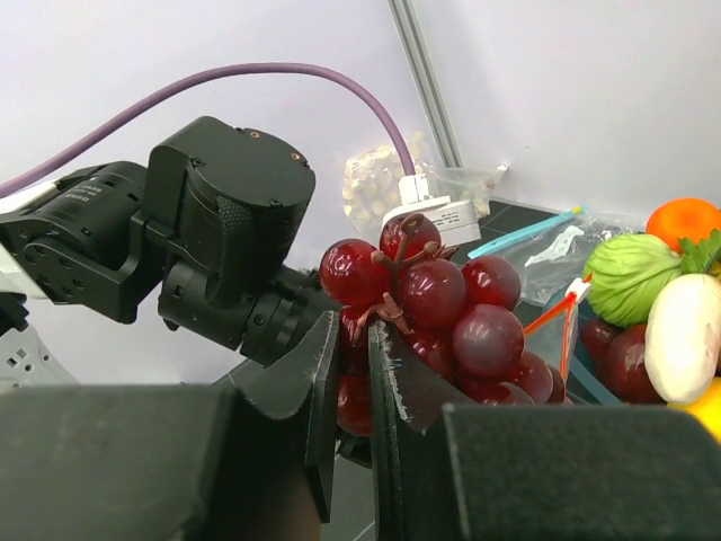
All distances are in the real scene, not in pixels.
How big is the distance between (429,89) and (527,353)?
85.3 cm

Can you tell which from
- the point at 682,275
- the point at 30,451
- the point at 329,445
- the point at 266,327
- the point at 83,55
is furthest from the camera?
the point at 83,55

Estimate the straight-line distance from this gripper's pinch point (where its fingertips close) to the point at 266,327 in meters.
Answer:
0.094

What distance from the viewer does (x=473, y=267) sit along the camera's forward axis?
0.138 meters

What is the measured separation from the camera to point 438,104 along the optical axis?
906 mm

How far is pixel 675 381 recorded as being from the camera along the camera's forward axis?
1.191 feet

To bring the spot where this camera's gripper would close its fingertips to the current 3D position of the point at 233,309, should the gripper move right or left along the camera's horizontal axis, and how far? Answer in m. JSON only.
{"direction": "left", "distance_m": 0.064}

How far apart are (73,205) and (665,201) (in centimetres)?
71.2

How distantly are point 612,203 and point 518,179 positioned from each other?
19.2 cm

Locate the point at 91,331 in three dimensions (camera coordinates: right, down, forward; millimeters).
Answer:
(-461, 105, 745)

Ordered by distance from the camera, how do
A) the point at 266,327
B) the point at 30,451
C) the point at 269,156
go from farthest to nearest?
the point at 266,327 → the point at 269,156 → the point at 30,451

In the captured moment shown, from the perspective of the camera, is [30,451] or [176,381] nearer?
[30,451]

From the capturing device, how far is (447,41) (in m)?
0.795

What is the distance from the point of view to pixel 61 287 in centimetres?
23.5

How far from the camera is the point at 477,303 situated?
0.132 metres

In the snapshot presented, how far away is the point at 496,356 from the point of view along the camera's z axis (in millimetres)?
120

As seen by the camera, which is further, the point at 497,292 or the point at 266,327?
the point at 266,327

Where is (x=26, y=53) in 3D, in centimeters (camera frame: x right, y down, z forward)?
(-45.4, -29.3, 59.2)

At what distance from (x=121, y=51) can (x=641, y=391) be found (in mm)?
794

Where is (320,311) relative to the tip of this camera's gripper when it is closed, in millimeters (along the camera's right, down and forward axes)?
(-19, 4, 87)

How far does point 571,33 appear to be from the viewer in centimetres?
59.6

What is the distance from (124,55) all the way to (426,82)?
0.538 metres

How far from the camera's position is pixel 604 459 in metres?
0.031

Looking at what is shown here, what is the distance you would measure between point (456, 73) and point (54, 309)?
81.3 centimetres

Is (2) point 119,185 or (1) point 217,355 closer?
(2) point 119,185

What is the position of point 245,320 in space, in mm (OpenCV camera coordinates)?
(-61, 26, 229)

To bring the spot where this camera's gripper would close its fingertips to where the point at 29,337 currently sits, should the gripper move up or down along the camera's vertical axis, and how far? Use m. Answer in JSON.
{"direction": "down", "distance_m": 0.045}
